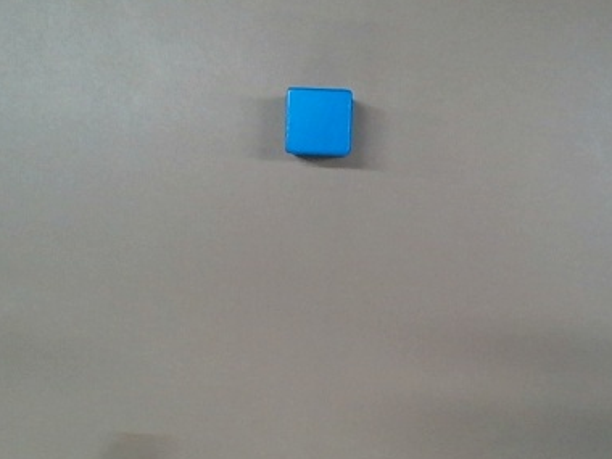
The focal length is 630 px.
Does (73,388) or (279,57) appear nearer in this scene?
(279,57)

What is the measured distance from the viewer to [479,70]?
0.521 metres

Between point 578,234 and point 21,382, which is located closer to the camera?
point 578,234

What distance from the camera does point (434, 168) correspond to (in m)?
0.531

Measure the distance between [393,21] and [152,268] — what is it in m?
0.295

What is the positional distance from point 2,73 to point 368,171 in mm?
319

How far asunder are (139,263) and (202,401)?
13.7cm

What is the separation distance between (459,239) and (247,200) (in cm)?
18.7

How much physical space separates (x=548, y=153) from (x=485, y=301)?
139mm

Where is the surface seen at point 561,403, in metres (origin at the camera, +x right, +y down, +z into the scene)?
(0.233, 0.159, 0.545)

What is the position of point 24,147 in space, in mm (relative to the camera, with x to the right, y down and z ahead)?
(-239, -70, 553)

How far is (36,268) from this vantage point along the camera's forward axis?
563 millimetres

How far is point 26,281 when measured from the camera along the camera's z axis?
565mm

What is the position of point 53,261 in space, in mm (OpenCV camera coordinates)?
(-221, 29, 562)

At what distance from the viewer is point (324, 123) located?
0.484m

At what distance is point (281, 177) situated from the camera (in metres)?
0.541

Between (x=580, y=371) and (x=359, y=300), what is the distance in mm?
211

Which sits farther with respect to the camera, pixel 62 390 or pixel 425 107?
pixel 62 390

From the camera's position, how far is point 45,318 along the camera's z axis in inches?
22.34

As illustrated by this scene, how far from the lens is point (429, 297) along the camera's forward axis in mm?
543

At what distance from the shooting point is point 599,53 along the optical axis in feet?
1.682
